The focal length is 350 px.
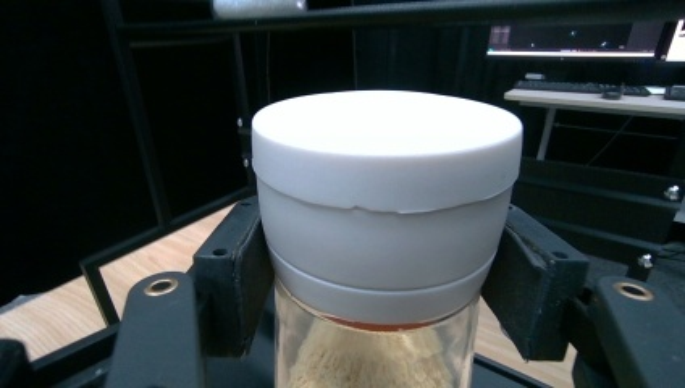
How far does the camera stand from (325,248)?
6.4cm

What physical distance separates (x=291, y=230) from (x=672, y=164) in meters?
1.698

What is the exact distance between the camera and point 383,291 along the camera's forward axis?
0.212ft

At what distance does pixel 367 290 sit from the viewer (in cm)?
6.5

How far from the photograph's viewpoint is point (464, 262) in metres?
0.067

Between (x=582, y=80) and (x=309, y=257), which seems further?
(x=582, y=80)

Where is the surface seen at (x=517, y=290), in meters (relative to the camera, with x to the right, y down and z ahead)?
(0.038, 0.021, 0.075)

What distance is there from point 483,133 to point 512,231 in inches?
1.14

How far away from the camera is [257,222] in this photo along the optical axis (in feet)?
0.268

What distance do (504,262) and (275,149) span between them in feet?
0.189

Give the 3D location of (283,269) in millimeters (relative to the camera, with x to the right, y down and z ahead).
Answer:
(-12, 16, 74)

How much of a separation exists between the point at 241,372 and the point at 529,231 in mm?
305

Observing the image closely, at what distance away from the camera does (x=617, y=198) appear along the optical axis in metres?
0.194

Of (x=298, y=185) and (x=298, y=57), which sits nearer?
(x=298, y=185)

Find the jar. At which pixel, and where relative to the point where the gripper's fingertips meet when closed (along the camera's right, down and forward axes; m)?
[386,235], offset (-0.001, 0.000, -0.053)

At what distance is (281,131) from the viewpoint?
6.2cm

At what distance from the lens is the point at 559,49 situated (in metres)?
1.454
